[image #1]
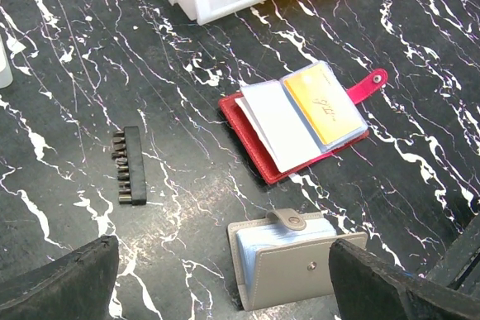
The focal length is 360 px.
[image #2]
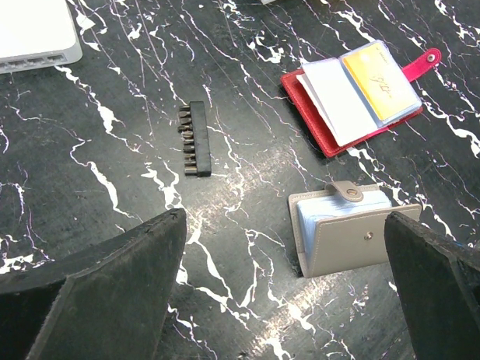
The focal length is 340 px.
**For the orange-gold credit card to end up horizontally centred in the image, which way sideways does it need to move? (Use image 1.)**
left

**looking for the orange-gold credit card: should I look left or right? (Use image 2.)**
right

